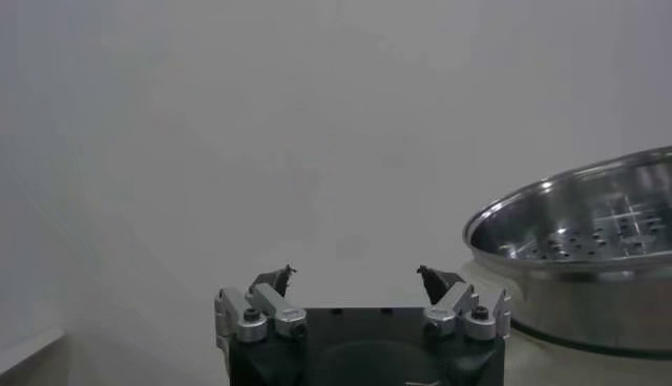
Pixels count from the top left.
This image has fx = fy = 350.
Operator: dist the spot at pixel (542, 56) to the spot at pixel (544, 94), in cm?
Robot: 6.7 centimetres
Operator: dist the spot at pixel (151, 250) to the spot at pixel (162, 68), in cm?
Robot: 31.1 centimetres
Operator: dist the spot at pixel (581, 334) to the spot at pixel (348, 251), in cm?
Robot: 39.8 centimetres
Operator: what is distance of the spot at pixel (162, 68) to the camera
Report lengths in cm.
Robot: 56.9 centimetres
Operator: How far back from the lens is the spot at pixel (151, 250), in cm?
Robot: 60.4 centimetres
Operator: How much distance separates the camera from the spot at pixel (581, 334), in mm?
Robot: 259 millimetres
